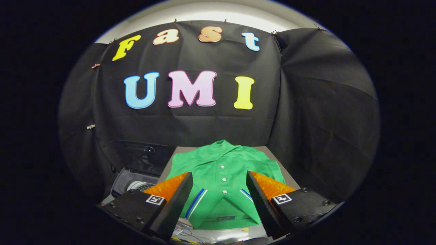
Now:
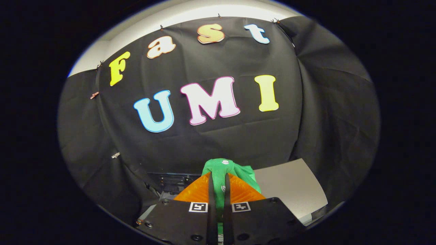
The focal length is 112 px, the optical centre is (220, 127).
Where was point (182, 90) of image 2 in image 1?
[169, 75]
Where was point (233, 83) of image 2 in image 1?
[214, 78]
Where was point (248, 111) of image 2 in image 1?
[223, 105]
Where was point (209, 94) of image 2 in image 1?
[192, 82]
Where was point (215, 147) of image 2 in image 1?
[184, 134]
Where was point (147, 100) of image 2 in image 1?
[137, 77]
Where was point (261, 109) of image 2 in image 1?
[235, 105]
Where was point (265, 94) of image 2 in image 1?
[241, 93]
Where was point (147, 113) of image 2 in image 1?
[133, 89]
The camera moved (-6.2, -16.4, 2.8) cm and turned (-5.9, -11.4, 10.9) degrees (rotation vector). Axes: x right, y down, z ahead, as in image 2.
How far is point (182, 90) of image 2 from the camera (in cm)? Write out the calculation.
Match in image 1: (169, 75)
Lens distortion: too large to triangulate
Depth ≈ 67.1 cm
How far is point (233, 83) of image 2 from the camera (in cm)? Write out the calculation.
Match in image 1: (214, 78)
Lens distortion: too large to triangulate
Depth ≈ 67.7 cm
